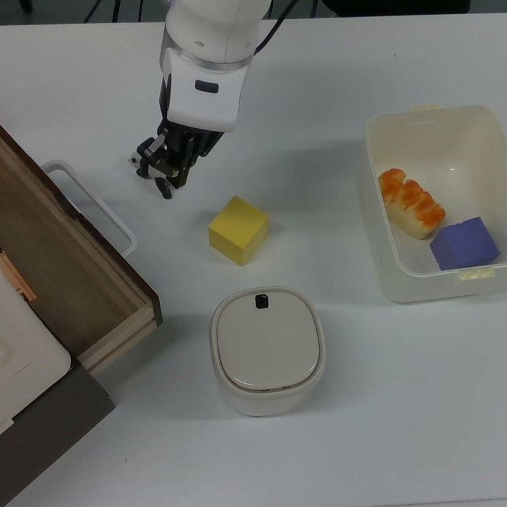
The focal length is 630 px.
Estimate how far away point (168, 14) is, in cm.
56.6
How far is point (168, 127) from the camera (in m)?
0.65
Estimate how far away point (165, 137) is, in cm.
65.9
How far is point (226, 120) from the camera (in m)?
0.56
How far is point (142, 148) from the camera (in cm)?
66.8
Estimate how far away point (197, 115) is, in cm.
55.8
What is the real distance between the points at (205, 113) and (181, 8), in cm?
9.0
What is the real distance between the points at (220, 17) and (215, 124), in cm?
9.2
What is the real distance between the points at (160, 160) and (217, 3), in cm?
20.8
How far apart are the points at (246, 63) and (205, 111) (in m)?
0.07
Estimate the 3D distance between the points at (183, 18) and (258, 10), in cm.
6.6
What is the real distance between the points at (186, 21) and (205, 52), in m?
0.03
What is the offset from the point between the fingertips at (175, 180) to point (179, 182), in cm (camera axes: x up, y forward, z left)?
-0.4, -1.3, -0.7
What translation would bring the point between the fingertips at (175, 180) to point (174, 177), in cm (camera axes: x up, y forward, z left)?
0.1, -2.6, -0.2
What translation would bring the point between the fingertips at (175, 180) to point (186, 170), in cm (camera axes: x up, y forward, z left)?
0.9, -2.7, -1.6
